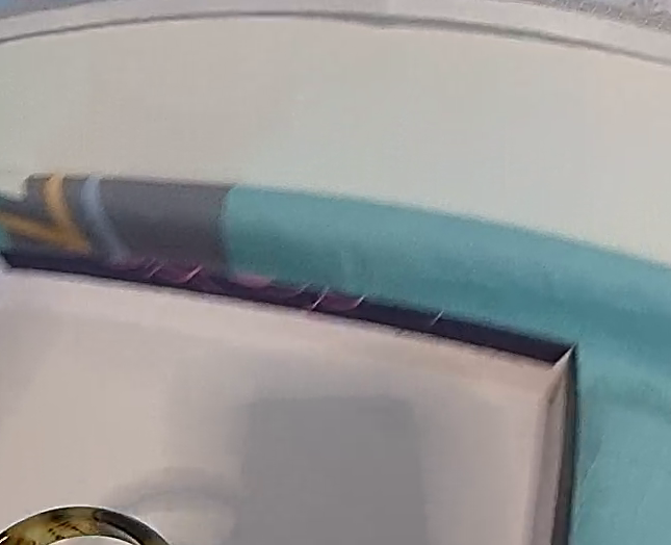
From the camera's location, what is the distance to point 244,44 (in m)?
0.306

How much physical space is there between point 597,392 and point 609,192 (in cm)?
9.2

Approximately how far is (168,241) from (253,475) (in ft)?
0.553

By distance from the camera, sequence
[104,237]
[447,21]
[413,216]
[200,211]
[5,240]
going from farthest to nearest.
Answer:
[5,240], [104,237], [200,211], [413,216], [447,21]

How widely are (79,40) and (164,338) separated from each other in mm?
183

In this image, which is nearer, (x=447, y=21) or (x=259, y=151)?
(x=447, y=21)

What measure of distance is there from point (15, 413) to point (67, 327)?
0.061 m

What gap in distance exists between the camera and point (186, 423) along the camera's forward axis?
9.65 inches

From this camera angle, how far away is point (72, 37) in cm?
32.9

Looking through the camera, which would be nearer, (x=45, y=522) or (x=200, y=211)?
(x=45, y=522)

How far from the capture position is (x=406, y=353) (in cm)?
26.7

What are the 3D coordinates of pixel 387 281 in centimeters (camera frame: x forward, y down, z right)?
(31.6, 0.4, 2.6)

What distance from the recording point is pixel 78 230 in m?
0.369

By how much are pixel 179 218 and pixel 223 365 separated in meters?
0.105

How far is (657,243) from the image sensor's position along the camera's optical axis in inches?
11.22

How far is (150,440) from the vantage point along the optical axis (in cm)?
23.7

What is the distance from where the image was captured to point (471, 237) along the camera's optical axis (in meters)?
0.303

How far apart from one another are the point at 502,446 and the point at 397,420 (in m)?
0.044

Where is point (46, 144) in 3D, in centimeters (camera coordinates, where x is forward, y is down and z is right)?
(37.2, -8.9, -17.6)

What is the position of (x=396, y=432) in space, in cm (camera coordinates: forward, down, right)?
(24.3, 6.1, 2.5)

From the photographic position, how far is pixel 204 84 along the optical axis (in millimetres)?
324

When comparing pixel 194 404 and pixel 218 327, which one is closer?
pixel 194 404

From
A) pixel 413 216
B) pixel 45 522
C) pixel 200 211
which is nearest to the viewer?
pixel 45 522
